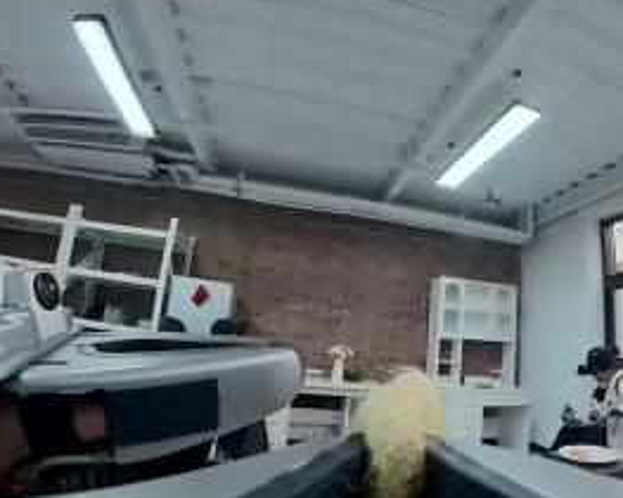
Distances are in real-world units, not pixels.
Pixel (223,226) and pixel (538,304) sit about three hundred forty-four centimetres from each other.
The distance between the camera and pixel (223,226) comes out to three hundred sixty-two centimetres.
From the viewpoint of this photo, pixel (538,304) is three hundred thirty-four centimetres away.
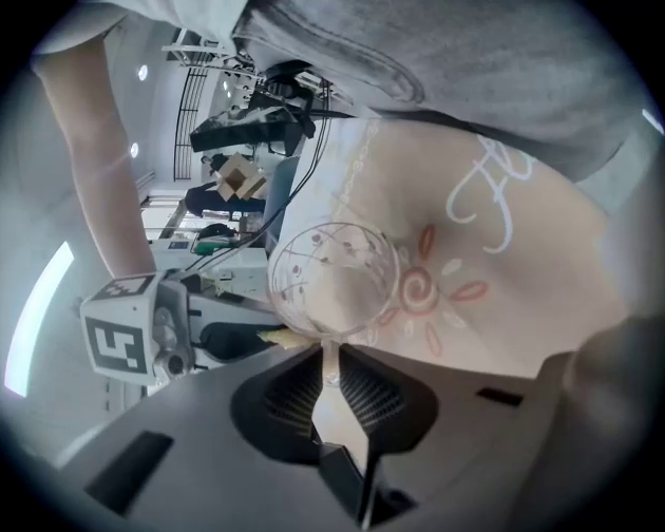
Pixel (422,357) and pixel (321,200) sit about thirty centimetres from each other.
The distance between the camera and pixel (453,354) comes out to eleven centimetres.
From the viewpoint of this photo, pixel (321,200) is thirty centimetres away.
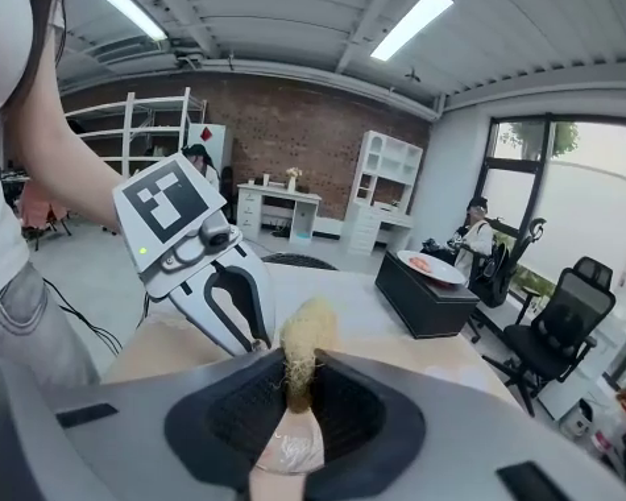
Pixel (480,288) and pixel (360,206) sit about one hundred seventy-eight centimetres from each other.
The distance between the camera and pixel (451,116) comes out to two hundred forty-five centimetres.
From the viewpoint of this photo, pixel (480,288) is one hundred forty-seven centimetres away.
